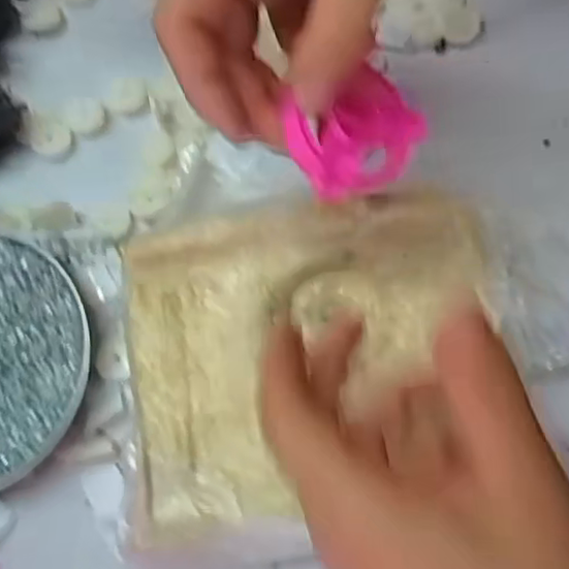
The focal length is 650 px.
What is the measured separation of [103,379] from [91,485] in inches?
2.13

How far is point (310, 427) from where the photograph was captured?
205mm

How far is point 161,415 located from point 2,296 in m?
0.112

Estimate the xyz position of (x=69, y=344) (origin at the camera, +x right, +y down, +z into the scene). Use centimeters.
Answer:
(-11.3, 3.2, 34.3)

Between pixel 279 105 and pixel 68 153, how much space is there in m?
0.190

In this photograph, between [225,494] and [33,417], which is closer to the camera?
[225,494]

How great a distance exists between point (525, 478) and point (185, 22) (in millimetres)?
170

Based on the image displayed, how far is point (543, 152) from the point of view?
1.160 feet

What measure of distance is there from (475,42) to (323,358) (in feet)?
0.760

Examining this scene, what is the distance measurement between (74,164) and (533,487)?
0.304 metres

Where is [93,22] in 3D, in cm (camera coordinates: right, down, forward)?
(-11.8, -16.1, 40.6)

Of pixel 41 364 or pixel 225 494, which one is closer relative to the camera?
pixel 225 494

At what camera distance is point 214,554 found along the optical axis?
301 mm

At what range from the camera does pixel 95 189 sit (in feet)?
1.219

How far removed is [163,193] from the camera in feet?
1.172

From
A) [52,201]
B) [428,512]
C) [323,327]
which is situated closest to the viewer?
[428,512]

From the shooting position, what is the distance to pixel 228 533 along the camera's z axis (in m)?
0.293

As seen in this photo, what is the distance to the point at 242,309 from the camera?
0.322 meters

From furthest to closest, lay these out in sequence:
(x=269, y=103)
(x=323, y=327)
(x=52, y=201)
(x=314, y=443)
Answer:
(x=52, y=201)
(x=323, y=327)
(x=269, y=103)
(x=314, y=443)

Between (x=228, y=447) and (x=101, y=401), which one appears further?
(x=101, y=401)

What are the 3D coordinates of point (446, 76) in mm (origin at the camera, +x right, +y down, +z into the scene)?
(93, -118, 373)

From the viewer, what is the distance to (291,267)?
0.326m

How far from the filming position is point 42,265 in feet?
1.129
